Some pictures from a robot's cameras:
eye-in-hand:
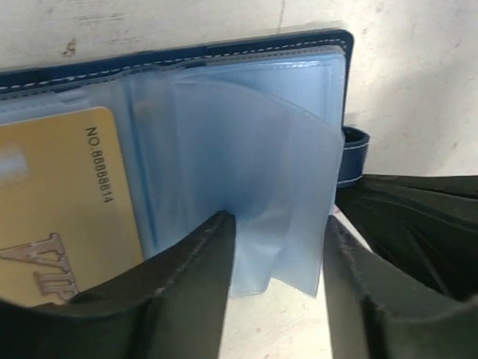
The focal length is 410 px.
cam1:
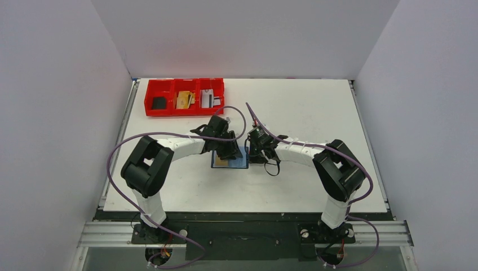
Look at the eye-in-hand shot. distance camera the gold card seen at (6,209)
approximately 11.4 centimetres
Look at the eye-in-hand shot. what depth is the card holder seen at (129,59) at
approximately 11.7 centimetres
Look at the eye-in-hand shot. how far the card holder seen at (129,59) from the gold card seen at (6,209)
approximately 5.1 centimetres
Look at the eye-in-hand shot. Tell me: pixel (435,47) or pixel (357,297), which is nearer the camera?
pixel (357,297)
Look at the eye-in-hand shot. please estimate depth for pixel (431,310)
approximately 6.3 centimetres
